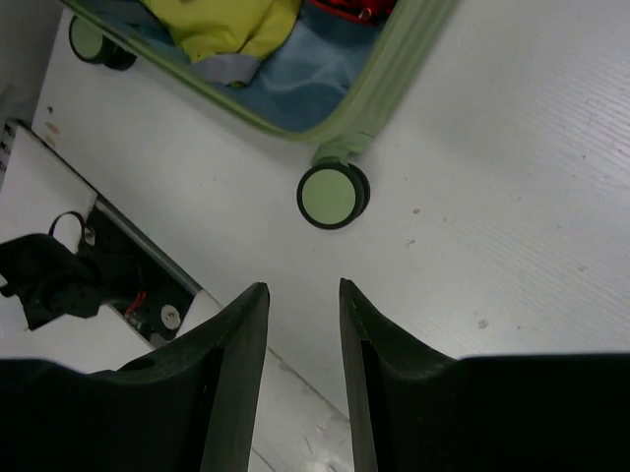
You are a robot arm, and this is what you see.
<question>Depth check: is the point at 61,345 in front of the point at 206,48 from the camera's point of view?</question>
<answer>no</answer>
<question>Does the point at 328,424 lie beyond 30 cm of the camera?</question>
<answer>yes</answer>
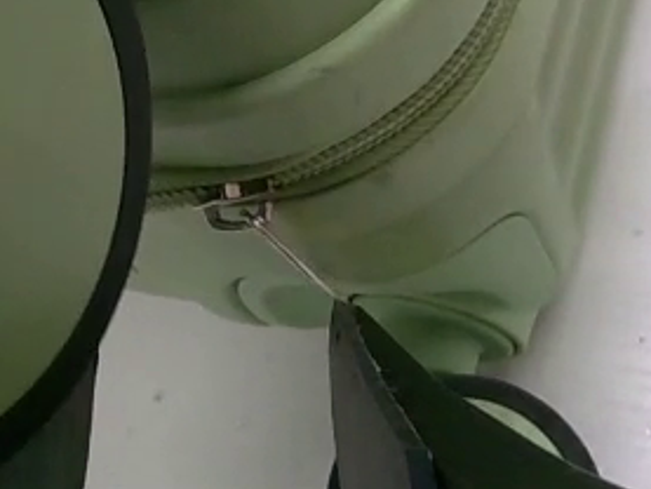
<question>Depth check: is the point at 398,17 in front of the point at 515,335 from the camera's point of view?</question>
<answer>yes</answer>
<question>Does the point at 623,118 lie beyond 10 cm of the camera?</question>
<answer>yes</answer>
